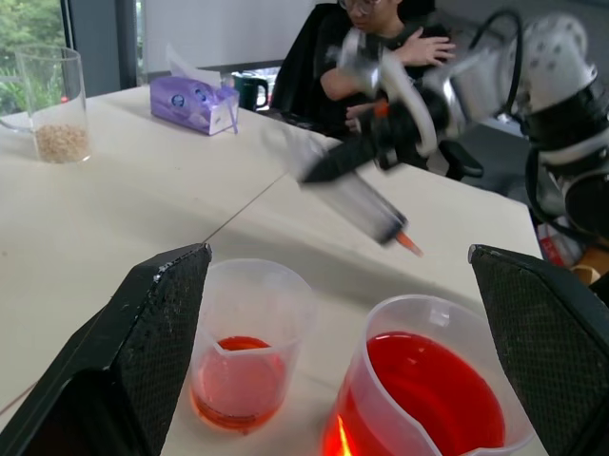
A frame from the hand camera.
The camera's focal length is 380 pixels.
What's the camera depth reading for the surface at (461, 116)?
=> around 0.294 m
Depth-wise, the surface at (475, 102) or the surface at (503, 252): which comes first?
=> the surface at (503, 252)
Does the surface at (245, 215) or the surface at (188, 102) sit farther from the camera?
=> the surface at (188, 102)
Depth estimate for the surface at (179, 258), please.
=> around 0.082 m
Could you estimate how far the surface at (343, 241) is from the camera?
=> around 0.458 m
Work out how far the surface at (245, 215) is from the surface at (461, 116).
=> around 0.271 m
